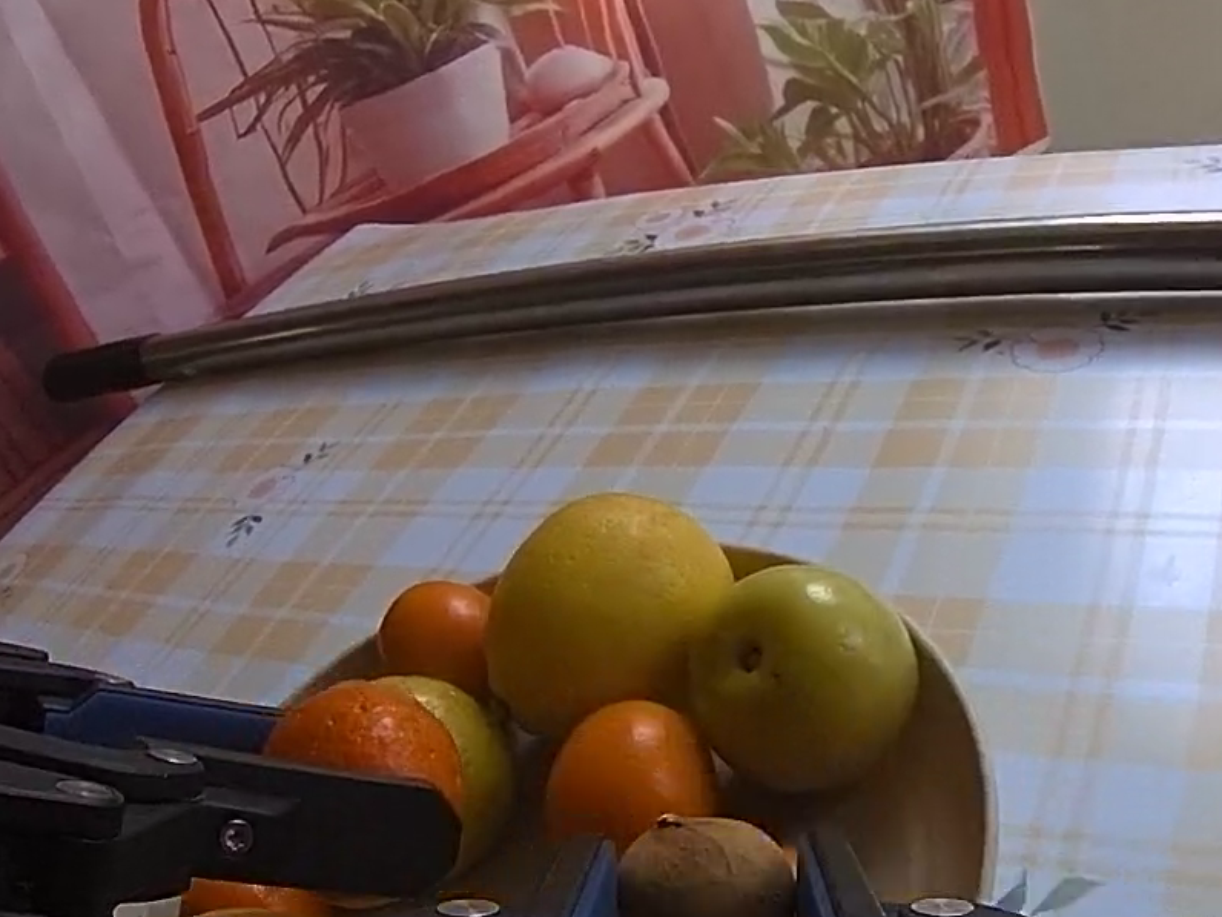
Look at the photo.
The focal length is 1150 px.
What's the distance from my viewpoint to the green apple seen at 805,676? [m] about 0.220 meters
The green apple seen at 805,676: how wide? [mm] about 44 millimeters
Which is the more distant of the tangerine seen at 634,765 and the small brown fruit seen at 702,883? the tangerine
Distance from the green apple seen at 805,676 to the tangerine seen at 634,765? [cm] about 3.8 centimeters
